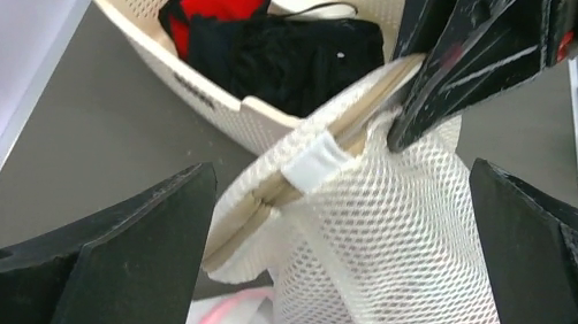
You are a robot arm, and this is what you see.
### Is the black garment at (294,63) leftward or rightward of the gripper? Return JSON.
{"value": "left"}

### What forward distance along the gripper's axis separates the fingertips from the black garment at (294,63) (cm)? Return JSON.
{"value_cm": 29.9}

